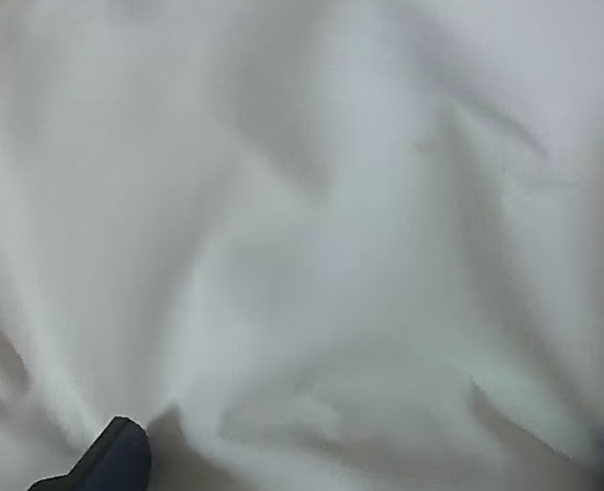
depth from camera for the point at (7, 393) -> 12.6 cm.
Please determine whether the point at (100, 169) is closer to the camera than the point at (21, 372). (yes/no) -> No.
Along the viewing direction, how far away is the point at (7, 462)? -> 11.5 cm.
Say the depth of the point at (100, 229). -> 14.2 cm.
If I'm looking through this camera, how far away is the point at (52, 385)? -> 12.6 cm.
